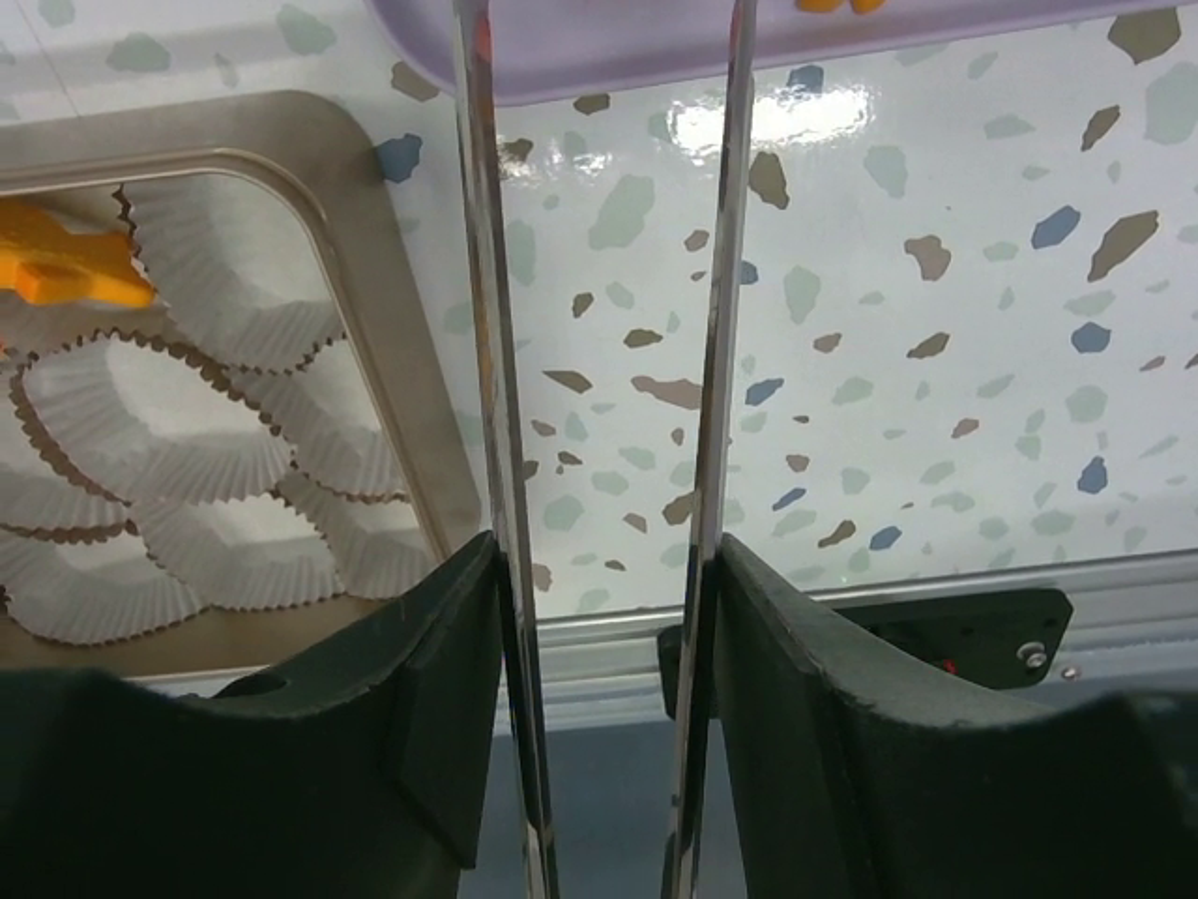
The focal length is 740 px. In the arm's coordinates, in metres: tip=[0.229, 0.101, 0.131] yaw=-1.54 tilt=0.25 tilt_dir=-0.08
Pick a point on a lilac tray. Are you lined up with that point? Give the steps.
Lilac tray: at (558, 47)
Going straight down, the gripper lands at: (600, 297)
Gap right in the picture: about -0.010 m
Gap up in the picture: about 0.076 m
Picture right, in the arm's axes = (cos(yaw), sin(yaw)) = (cos(-1.54), sin(-1.54)) = (0.031, -1.000)
Picture up, in the arm's axes = (-sin(yaw), cos(yaw)) = (1.000, 0.031)
Move = gap right * picture right + gap up * picture up = -0.010 * (0.031, -1.000) + 0.076 * (1.000, 0.031) = (0.076, 0.012) m
New position = tip + move = (0.229, 0.101) + (0.076, 0.012) = (0.305, 0.113) m
Length of the move = sqrt(0.076^2 + 0.012^2) = 0.077 m
Lined up (within 0.02 m)? 0.077 >= 0.02, so no
